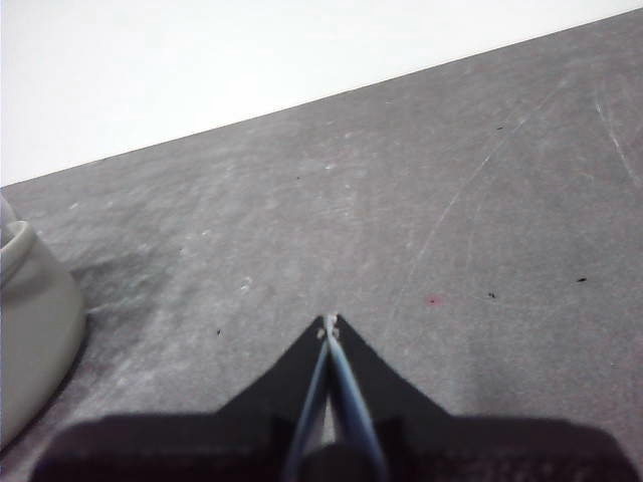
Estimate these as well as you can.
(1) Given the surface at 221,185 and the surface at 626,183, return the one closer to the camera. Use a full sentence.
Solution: Comparing the surface at 221,185 with the surface at 626,183, the nearer to the camera is the surface at 626,183.
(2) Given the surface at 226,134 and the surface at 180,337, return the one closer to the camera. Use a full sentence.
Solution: Comparing the surface at 226,134 with the surface at 180,337, the nearer to the camera is the surface at 180,337.
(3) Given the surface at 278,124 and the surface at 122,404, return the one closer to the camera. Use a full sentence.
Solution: Comparing the surface at 278,124 with the surface at 122,404, the nearer to the camera is the surface at 122,404.
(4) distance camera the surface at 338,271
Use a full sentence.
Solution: The surface at 338,271 is at a depth of 353 millimetres.
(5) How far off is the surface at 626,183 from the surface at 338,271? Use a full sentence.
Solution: From the surface at 338,271 to the surface at 626,183 it is 222 millimetres.
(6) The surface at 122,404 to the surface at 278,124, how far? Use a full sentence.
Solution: The distance of the surface at 122,404 from the surface at 278,124 is about 498 millimetres.
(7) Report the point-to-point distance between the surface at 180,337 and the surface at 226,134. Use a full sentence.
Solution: Going straight from the surface at 180,337 to the surface at 226,134 covers 477 millimetres.
